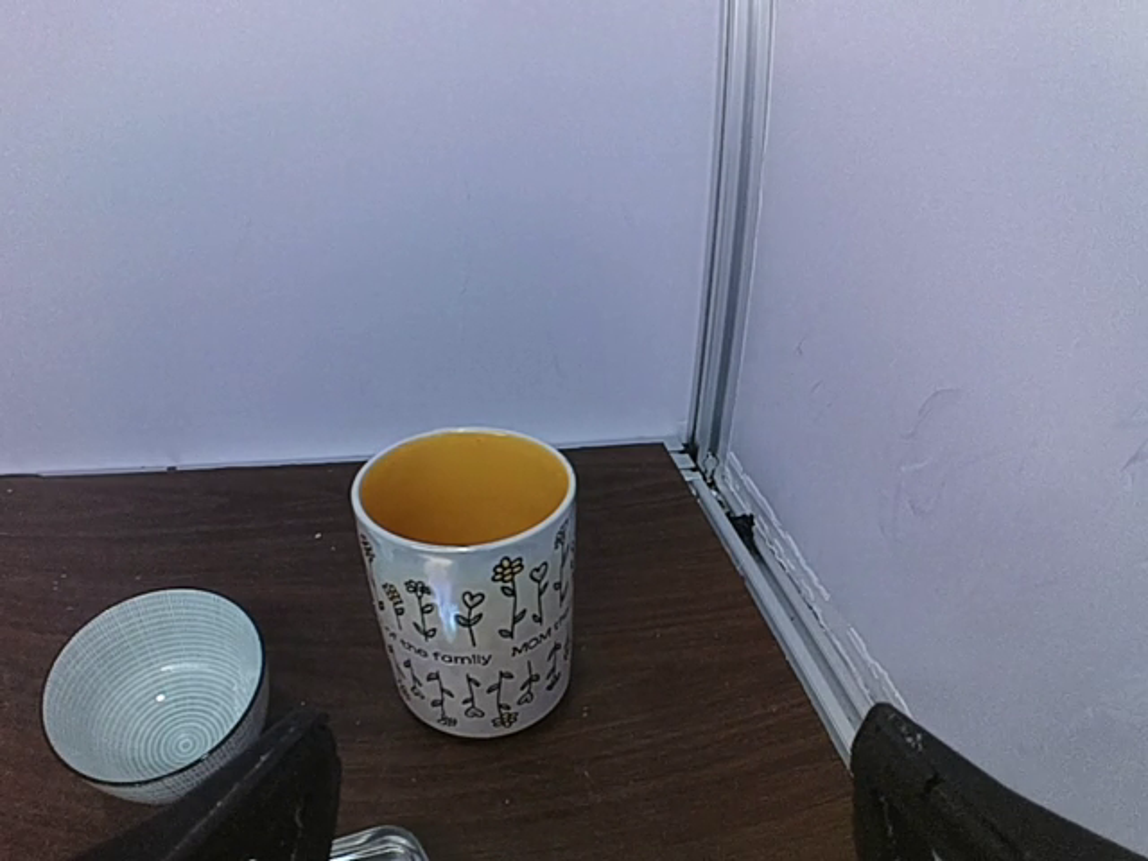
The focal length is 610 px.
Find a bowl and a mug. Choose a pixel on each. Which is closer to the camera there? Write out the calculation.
Bowl: at (156, 689), depth ≈ 22.6 cm
Mug: at (463, 512), depth ≈ 27.4 cm
Compare the depths: 22.6 < 27.4
Closer to the camera: bowl
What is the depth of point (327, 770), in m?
0.089
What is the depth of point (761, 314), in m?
0.449
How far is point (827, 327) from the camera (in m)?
0.365
